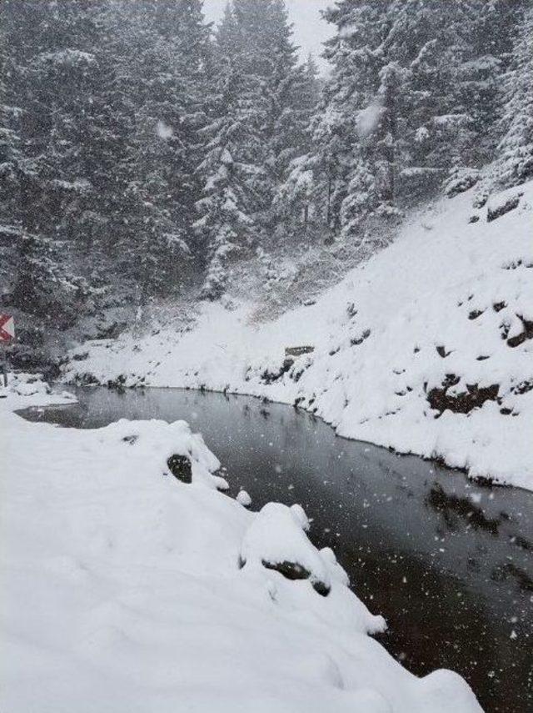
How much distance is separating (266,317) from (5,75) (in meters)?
20.7

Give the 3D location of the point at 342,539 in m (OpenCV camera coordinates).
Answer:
(1.32, 3.18, 8.01)

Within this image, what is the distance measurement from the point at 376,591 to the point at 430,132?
79.8 ft

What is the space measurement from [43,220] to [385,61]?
848 inches

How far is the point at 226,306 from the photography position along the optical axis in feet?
99.7

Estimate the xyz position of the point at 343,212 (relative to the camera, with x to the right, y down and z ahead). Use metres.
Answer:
(4.32, -8.08, 25.88)

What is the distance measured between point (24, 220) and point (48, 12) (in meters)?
14.1

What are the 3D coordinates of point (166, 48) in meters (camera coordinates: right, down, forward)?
(-7.37, -22.58, 33.91)

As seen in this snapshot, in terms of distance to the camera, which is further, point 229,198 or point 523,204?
point 229,198

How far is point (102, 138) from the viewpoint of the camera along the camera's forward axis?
3033 cm

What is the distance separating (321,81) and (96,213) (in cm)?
2930

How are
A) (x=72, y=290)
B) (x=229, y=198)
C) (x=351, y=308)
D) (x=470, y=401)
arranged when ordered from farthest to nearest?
1. (x=229, y=198)
2. (x=72, y=290)
3. (x=351, y=308)
4. (x=470, y=401)

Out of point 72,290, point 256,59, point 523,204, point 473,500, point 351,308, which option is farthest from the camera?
point 256,59

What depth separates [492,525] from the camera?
26.6 ft

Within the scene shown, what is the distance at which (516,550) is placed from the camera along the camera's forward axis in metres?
7.32

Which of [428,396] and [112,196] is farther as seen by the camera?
[112,196]

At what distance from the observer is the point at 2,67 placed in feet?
81.8

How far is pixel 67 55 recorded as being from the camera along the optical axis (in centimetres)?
2861

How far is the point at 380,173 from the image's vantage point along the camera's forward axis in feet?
79.6

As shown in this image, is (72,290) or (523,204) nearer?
(523,204)

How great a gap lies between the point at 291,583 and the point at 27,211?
28.5 metres

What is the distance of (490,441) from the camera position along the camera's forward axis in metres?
10.3

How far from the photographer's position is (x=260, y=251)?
3244 cm
